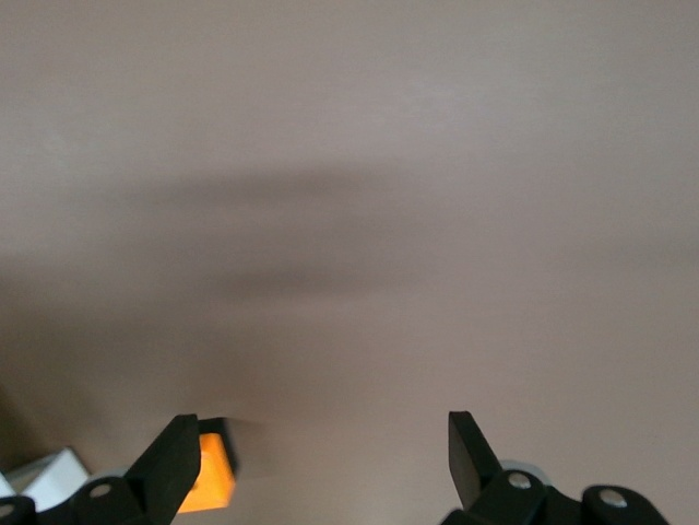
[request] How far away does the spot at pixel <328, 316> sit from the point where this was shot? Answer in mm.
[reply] 482
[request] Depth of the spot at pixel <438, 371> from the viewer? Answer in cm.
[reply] 49.7
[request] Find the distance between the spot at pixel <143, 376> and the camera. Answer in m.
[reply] 0.512
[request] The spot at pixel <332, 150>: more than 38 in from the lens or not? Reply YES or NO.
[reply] NO
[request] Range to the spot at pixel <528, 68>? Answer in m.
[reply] 0.404
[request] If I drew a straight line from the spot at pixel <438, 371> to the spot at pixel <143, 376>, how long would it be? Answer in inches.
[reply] 14.0
